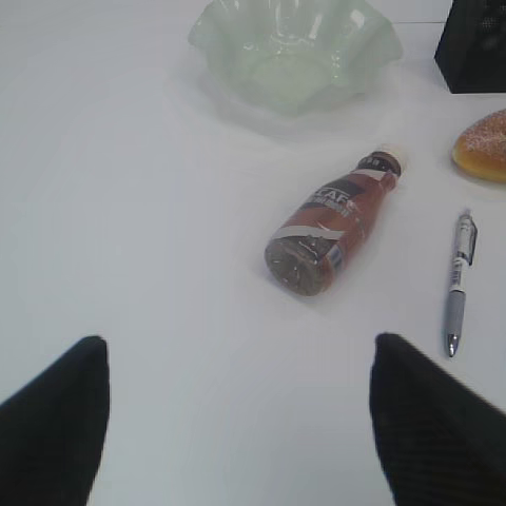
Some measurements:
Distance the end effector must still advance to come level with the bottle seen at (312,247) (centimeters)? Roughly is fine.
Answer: 24
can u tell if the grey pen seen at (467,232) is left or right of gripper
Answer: right
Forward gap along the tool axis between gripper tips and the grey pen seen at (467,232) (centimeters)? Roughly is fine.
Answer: 31
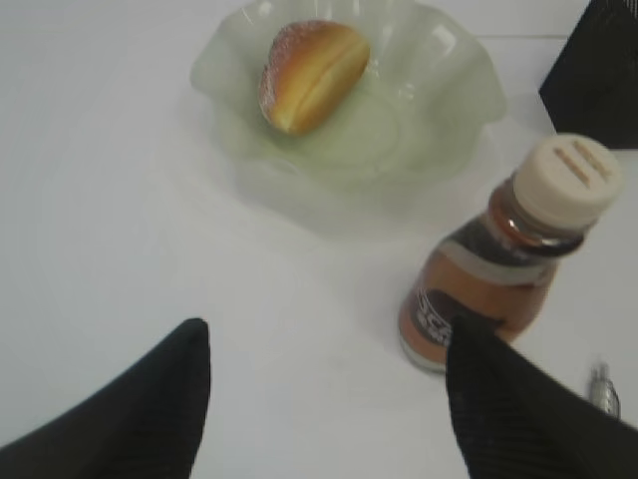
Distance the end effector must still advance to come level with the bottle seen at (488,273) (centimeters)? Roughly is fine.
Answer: 8
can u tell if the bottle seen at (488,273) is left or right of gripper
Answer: right
